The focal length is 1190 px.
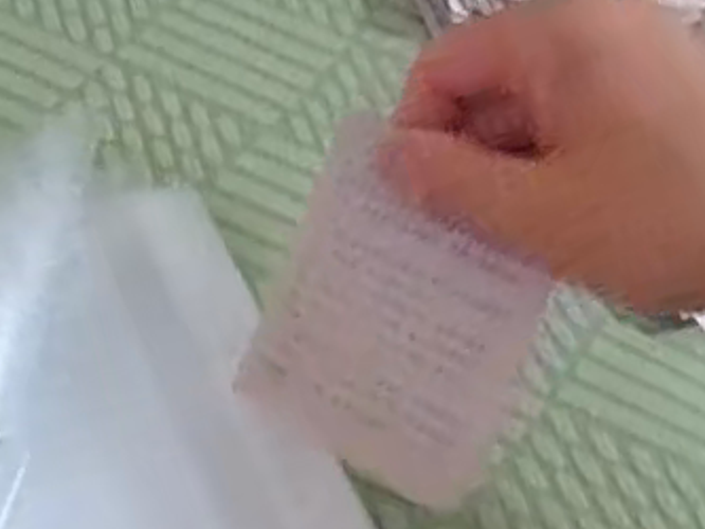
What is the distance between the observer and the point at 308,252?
14.21 inches

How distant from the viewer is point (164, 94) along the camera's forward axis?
45.8 centimetres

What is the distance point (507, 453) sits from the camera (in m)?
0.393

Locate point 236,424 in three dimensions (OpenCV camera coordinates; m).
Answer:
(-0.037, 0.051, 0.381)

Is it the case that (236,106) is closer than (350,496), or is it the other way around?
(350,496)

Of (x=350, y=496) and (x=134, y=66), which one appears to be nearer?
(x=350, y=496)

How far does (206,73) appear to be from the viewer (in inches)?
18.38

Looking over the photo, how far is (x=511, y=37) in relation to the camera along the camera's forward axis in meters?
0.313

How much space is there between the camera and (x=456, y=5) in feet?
1.584

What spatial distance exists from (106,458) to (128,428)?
1.1 centimetres

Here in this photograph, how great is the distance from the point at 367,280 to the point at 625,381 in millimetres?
117

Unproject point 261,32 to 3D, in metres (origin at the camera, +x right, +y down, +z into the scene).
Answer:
(-0.037, -0.095, 0.483)

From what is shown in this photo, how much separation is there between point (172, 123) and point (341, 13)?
0.093 m

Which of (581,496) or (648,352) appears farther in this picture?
(648,352)

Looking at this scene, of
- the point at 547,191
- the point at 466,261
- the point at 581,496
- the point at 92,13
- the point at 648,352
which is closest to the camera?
the point at 547,191

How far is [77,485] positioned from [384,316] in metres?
0.113

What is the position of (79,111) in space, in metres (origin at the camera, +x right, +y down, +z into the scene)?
(-0.104, -0.059, 0.446)

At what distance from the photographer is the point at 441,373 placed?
0.341 m

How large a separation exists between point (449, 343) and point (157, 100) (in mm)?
176

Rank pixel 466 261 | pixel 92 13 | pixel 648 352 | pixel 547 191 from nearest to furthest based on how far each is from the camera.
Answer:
pixel 547 191 < pixel 466 261 < pixel 648 352 < pixel 92 13

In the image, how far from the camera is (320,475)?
14.65 inches

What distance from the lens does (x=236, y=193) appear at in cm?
43.6

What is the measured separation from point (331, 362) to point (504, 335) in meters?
0.054
